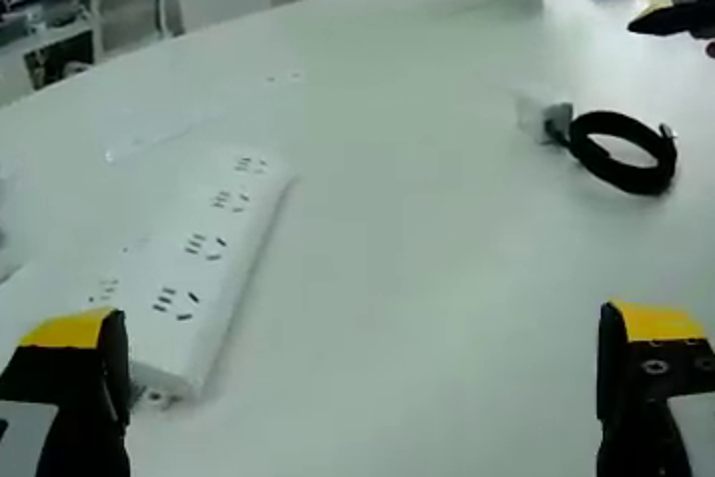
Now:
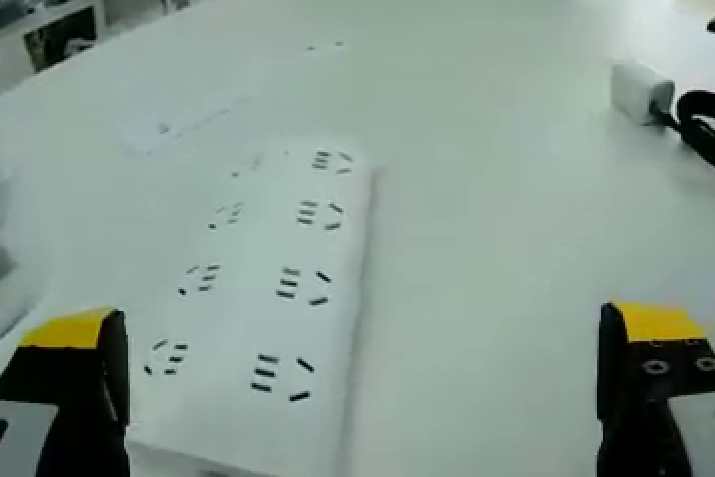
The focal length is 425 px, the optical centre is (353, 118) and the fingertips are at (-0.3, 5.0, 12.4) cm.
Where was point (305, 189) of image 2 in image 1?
[236, 188]
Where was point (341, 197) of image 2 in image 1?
[261, 196]
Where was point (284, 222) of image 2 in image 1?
[221, 218]
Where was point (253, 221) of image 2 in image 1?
[198, 216]
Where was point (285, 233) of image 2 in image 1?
[220, 226]
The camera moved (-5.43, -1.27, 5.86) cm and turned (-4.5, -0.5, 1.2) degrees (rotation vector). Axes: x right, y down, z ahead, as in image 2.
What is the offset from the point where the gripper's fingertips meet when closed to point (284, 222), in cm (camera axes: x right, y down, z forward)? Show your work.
Same point in image 1: (221, 218)
Lens distortion: too large to triangulate
Depth ≈ 20.7 cm
Right of the camera ≈ -3.5 cm
Down from the camera ≈ 5.3 cm
From the fingertips = (right, down, depth) − fingertips = (-3.5, 5.3, 20.7) − (-0.3, 5.0, 12.4) = (-3.2, 0.3, 8.3) cm
If I closed now, would that point be between the fingertips? no
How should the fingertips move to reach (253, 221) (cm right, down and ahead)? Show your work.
Same point in image 1: (198, 216)
Lens distortion: too large to triangulate
Depth ≈ 20.9 cm
Right of the camera ≈ -5.1 cm
Down from the camera ≈ 5.3 cm
From the fingertips = (right, down, depth) − fingertips = (-5.1, 5.3, 20.9) − (-0.3, 5.0, 12.4) = (-4.8, 0.3, 8.5) cm
If I closed now, would that point be between the fingertips? no
